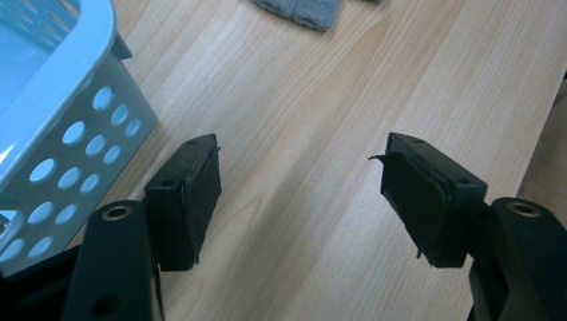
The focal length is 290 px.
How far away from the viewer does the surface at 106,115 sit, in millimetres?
~108 mm

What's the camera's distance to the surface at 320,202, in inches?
~6.0 in

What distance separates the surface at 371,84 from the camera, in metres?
~0.174 m

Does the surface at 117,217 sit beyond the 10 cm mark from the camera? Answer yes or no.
no

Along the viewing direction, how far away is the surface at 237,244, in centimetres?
~14.4 cm

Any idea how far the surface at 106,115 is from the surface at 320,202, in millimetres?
~105 mm

